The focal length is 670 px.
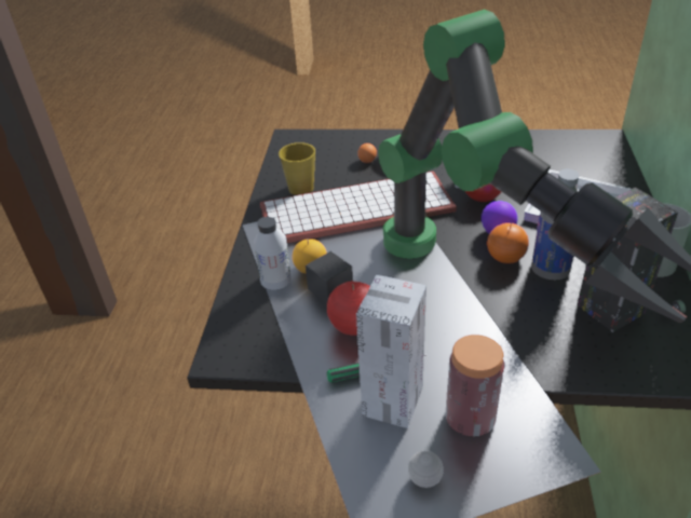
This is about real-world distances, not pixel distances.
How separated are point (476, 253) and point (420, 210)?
13.4 cm

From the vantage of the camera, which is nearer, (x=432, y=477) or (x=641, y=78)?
(x=432, y=477)

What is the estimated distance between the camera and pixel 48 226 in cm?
200.5

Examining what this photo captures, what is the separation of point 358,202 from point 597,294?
1.565 ft

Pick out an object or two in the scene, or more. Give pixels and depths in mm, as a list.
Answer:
- jar [474,384]: 814 mm
- ball [425,468]: 809 mm
- bottle [271,255]: 1082 mm
- box [391,349]: 812 mm

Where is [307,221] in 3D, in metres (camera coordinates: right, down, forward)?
(-0.071, -0.069, 1.244)

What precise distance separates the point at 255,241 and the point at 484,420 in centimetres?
46.2

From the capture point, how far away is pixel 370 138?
150.3 cm

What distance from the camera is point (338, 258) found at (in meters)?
1.10

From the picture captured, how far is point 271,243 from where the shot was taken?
1.07 m

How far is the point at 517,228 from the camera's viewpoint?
112.6cm

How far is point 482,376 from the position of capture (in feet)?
2.65

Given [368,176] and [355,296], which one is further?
[368,176]

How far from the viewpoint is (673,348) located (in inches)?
38.93

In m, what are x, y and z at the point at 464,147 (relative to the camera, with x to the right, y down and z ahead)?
(0.135, -0.126, 0.754)

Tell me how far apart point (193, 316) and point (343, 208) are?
1116mm

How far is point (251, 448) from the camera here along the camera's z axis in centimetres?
181.9

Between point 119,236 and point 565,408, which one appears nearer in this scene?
point 565,408
